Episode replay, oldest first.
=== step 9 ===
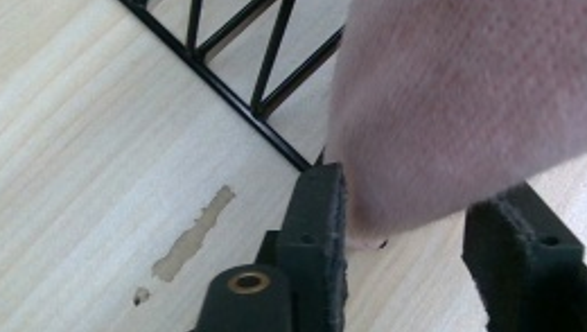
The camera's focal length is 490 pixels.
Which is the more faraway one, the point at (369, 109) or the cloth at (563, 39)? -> the point at (369, 109)
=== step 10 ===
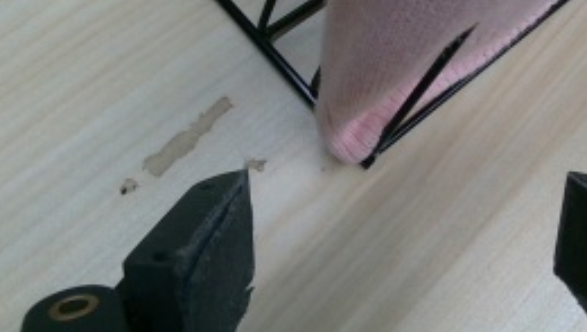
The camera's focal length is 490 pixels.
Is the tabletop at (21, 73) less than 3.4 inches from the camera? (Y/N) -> N
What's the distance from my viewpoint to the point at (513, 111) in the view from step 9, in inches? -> ~2.5 inches
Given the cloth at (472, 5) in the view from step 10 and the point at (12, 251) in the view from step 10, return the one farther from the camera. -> the point at (12, 251) in the view from step 10
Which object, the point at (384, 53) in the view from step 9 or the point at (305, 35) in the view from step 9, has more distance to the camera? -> the point at (305, 35) in the view from step 9
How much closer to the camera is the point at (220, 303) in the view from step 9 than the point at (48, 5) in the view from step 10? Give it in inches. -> 5.4 inches
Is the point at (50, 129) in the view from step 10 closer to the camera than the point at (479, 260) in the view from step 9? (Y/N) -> N
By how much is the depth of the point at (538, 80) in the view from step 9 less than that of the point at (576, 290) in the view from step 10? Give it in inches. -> 1.2 inches
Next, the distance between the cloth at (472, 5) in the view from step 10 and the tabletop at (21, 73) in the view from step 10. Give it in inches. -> ~6.8 inches
